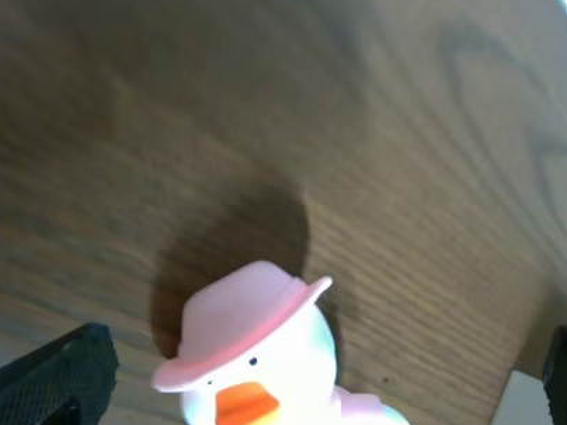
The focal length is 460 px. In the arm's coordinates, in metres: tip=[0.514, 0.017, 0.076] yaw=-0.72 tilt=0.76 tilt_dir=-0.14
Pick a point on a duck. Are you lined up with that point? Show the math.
Duck: pixel (251, 370)
Going straight down, the gripper lands at: (168, 268)
Offset right in the picture ≈ 0.007 m
Offset up in the picture ≈ -0.022 m
Picture right, in the arm's axes = (cos(yaw), sin(yaw)) = (cos(-0.72), sin(-0.72)) = (0.752, -0.659)
Picture up, in the arm's axes = (-sin(yaw), cos(yaw)) = (0.659, 0.752)
Move = offset right · picture right + offset up · picture up = 0.007 · (0.752, -0.659) + (-0.022) · (0.659, 0.752) = (-0.009, -0.021) m
New position = tip + move = (0.514, 0.017) + (-0.009, -0.021) = (0.505, -0.004) m
Distance to move = √((-0.009)² + (-0.021)²) = 0.023 m
Lined up (within 0.02 m)? 0.023 ≥ 0.02, so no
